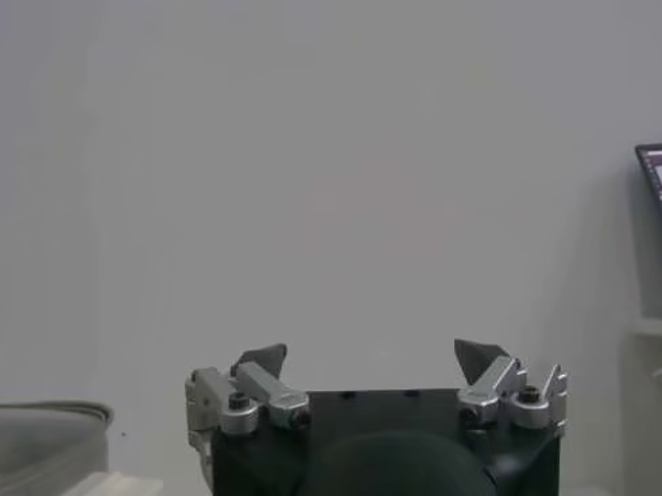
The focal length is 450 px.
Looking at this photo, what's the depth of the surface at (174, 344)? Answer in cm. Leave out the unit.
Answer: 60.9
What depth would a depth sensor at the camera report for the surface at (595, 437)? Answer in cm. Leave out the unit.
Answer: 59.6
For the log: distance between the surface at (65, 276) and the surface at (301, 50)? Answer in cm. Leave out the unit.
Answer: 45.2
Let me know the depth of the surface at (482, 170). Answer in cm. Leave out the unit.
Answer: 63.0
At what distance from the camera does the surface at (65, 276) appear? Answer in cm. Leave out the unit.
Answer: 61.8
